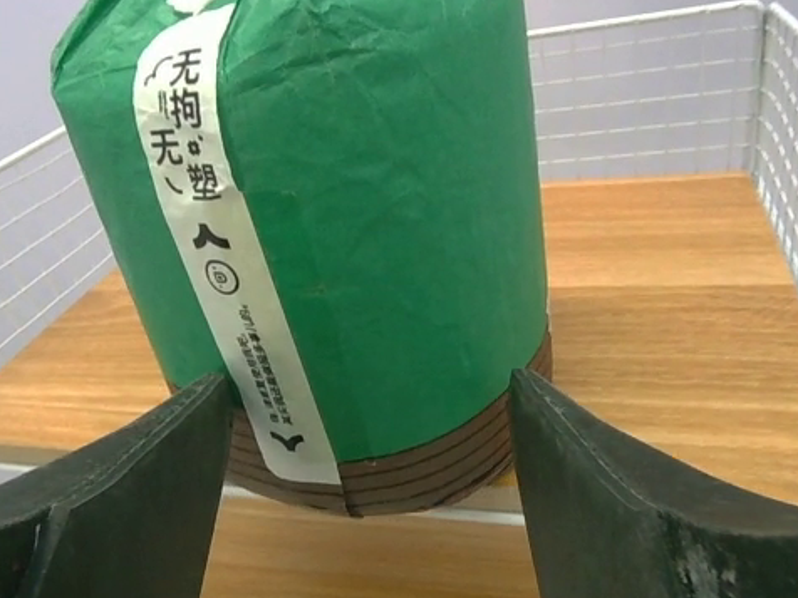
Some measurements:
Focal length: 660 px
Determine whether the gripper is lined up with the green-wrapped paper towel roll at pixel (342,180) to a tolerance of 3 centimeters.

No.

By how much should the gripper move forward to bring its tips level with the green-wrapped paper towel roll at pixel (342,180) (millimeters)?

The green-wrapped paper towel roll at pixel (342,180): 8 millimeters.

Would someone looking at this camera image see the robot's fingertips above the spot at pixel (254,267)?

No.

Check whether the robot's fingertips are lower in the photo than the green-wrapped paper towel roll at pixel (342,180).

Yes.

